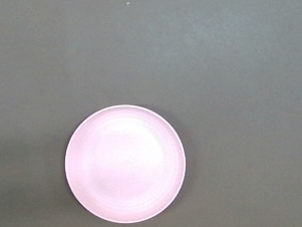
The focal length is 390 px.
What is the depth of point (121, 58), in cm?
65.0
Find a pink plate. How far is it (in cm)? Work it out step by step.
Pixel: (124, 163)
Opposite edges: (83, 121), (168, 206)
Span in pixels = sqrt((168 - 83)**2 + (206 - 121)**2) = 120 px
Physical span ~ 20.0 cm
Distance = focal length * physical span / span in pixels = 390 * 20.0 / 120 = 65.0 cm
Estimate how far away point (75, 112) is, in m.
0.658
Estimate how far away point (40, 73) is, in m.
0.654
